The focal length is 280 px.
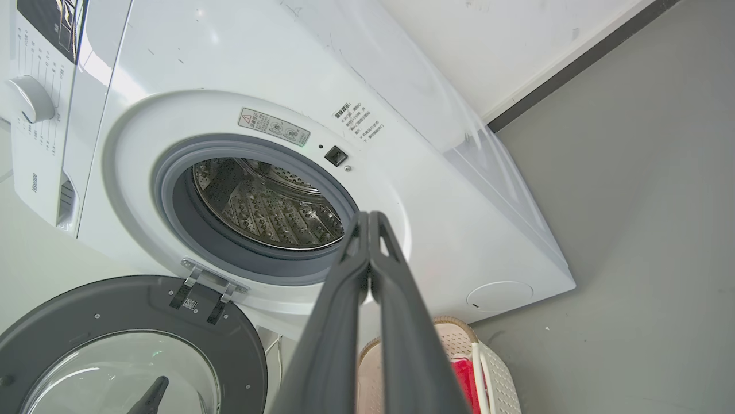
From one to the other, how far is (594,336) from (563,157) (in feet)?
1.365

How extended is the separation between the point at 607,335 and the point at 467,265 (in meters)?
0.247

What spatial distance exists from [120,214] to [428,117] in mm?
519

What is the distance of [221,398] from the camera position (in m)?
0.534

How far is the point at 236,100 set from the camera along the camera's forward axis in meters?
0.314

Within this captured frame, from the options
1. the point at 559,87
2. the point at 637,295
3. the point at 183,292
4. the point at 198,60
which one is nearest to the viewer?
the point at 198,60

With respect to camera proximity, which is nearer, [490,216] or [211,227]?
[490,216]

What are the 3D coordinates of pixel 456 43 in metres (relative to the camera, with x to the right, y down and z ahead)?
(0.252, -0.441, 0.770)

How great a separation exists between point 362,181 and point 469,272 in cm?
24.2

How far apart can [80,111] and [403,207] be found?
0.425m

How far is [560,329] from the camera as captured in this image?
481 mm

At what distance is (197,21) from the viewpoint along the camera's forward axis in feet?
0.814

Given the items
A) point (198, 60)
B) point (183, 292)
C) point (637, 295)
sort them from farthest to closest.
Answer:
point (183, 292), point (637, 295), point (198, 60)

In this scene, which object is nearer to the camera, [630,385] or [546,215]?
[630,385]

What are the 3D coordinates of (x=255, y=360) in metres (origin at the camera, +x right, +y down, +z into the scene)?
(-0.234, 0.334, 0.585)

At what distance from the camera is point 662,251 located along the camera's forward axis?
0.427 metres

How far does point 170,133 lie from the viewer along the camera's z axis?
35.4 cm

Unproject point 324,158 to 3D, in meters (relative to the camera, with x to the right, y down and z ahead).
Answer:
(-0.053, -0.058, 0.360)

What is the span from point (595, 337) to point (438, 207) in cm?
35.4

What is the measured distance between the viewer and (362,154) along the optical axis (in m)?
0.328

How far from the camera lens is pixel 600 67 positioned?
2.379 feet

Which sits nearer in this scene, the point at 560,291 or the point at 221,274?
the point at 560,291

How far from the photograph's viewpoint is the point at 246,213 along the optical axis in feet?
2.552
